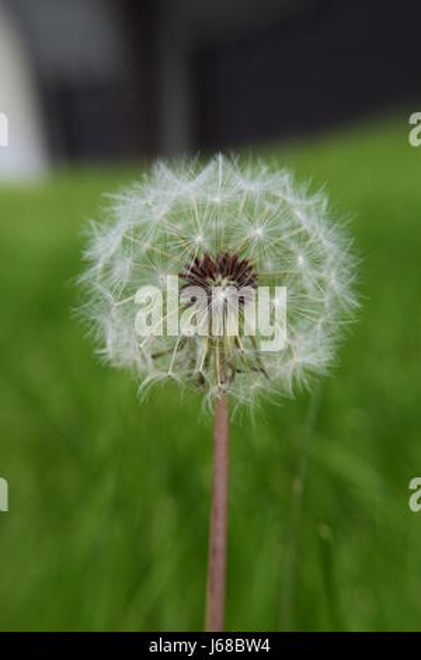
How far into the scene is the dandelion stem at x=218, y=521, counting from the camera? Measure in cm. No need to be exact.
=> 21cm.
